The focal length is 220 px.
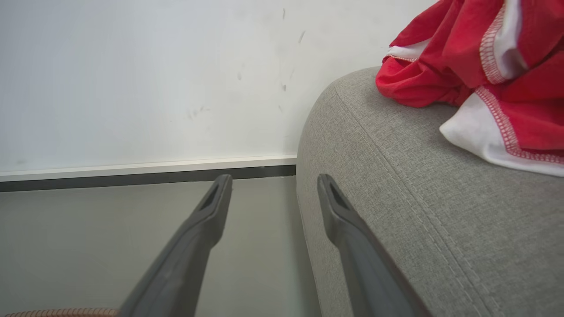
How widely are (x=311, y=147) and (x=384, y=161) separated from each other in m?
0.130

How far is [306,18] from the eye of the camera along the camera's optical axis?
36.7cm

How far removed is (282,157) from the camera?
55.7 centimetres

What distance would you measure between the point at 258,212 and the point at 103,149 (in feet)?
1.344

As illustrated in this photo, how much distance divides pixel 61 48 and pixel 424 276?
0.615m

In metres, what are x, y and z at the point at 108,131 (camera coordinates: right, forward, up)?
(-0.399, 0.475, 0.103)

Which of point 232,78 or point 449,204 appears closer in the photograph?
point 449,204

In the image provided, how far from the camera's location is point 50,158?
0.506m

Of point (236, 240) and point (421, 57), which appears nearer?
point (421, 57)

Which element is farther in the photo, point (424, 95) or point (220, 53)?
point (220, 53)

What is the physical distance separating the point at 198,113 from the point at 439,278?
0.487 meters

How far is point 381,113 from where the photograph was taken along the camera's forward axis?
204mm

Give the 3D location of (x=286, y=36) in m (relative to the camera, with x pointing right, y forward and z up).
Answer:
(0.007, 0.384, 0.255)

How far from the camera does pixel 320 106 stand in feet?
0.964

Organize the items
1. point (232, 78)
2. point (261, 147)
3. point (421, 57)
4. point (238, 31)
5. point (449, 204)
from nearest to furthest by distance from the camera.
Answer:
point (449, 204), point (421, 57), point (238, 31), point (232, 78), point (261, 147)

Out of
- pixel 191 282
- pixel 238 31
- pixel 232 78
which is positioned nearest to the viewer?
pixel 191 282

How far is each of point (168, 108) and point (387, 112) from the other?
0.435m

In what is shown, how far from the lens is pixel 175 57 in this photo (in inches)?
15.40

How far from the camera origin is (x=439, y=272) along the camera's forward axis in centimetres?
11.6

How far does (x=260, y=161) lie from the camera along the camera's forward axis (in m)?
0.553

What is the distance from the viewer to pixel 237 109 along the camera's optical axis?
18.41 inches

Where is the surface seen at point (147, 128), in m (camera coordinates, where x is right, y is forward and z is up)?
(-0.308, 0.480, 0.110)

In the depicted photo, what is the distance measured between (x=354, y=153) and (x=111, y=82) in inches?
19.12
